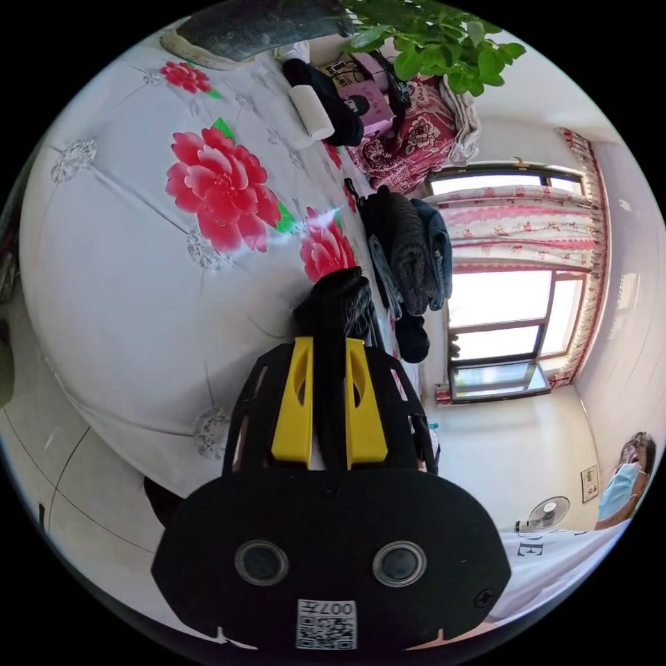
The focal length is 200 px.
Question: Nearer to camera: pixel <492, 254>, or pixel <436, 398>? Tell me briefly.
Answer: Pixel <492, 254>, it seems.

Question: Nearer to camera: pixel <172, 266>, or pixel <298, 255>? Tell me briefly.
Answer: Pixel <172, 266>, it seems.

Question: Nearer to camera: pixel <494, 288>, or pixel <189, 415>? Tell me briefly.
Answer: Pixel <189, 415>, it seems.

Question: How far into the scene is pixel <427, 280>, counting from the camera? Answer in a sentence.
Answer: The camera is 61.0 centimeters from pixel <427, 280>.

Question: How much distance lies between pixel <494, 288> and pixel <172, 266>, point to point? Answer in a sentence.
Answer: It's about 302.1 centimeters.

